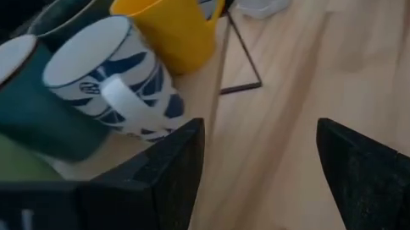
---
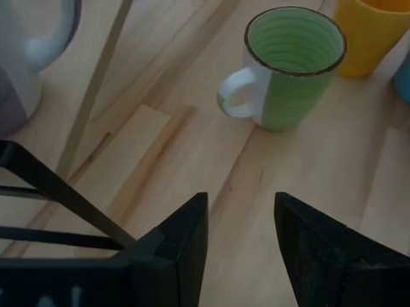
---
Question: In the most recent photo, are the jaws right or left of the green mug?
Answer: Left

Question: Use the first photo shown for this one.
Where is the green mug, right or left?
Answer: Left

